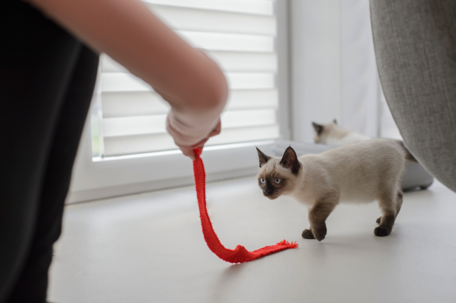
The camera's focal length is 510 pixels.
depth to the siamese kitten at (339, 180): 827 mm
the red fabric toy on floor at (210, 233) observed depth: 701 mm
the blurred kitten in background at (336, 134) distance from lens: 1316 mm
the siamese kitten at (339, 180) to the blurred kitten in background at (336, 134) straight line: 507 mm
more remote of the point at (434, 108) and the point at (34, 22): The point at (434, 108)
